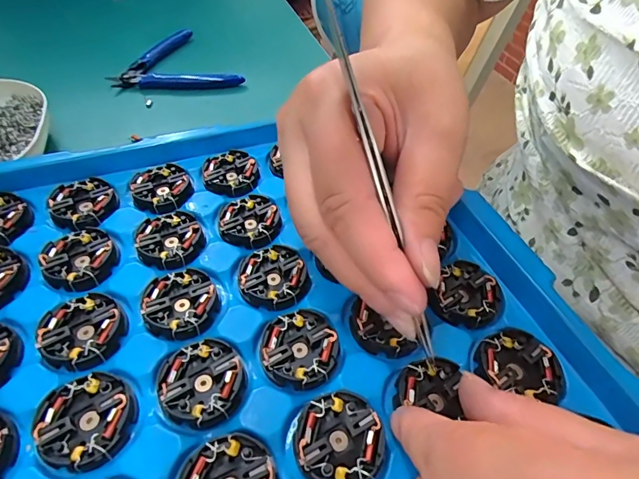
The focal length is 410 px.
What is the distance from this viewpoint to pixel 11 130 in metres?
0.306

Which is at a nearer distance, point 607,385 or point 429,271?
point 429,271

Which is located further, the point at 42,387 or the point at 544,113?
the point at 544,113

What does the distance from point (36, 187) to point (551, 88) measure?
0.833 feet

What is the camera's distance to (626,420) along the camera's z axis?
14.6cm

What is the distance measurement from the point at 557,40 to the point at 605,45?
0.025 metres

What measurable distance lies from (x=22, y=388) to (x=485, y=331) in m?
0.187

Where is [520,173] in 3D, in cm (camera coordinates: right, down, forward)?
(12.2, -4.0, 24.7)

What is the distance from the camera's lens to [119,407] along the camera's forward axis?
145mm

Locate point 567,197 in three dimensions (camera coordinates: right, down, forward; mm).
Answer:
(116, -19, 191)

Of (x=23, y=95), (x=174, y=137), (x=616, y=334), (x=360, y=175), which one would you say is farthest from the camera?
(x=23, y=95)

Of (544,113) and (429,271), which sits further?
(544,113)

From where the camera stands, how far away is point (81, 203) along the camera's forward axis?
0.709 ft

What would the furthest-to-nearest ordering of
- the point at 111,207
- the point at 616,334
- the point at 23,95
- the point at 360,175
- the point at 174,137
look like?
the point at 23,95 > the point at 174,137 > the point at 111,207 > the point at 616,334 > the point at 360,175

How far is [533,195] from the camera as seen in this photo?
22.5 cm

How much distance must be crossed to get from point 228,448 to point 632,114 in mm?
177

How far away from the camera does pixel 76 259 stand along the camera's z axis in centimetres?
19.3

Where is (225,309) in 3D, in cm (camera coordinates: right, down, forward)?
(-4.1, 3.1, 17.7)

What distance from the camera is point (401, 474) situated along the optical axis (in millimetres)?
139

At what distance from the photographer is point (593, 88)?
14.7cm

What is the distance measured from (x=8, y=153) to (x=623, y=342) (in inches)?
15.48

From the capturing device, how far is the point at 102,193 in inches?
8.44
